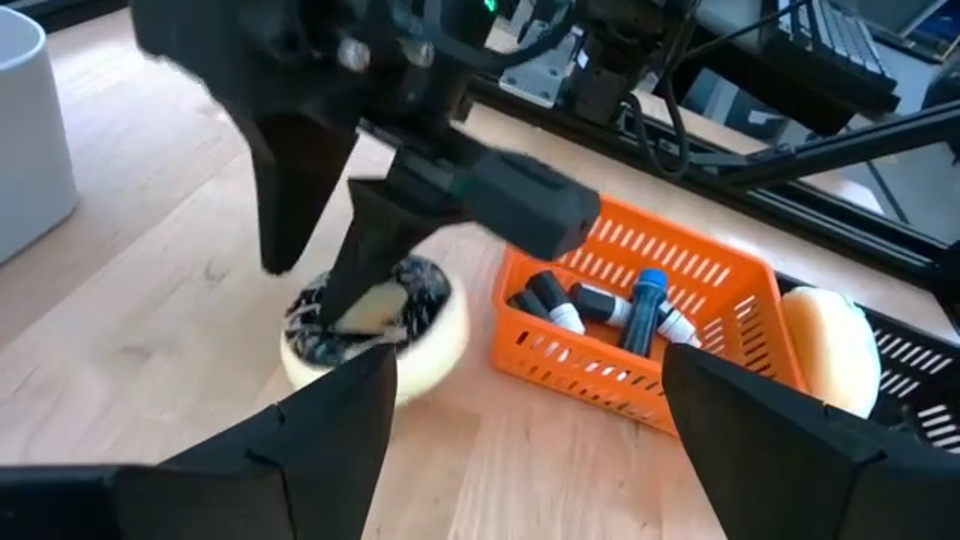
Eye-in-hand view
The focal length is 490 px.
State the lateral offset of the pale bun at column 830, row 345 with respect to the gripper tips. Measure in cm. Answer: Right by 14.9 cm.
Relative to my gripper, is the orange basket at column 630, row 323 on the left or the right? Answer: Right.
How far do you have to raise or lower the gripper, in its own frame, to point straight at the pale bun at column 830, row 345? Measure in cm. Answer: Down by 5.1 cm.
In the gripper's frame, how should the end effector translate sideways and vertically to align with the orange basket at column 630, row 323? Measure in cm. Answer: Right by 7.0 cm, down by 6.1 cm.
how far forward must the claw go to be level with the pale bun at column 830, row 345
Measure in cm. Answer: 10.1 cm.
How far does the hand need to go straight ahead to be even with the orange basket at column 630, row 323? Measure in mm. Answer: 146 mm.
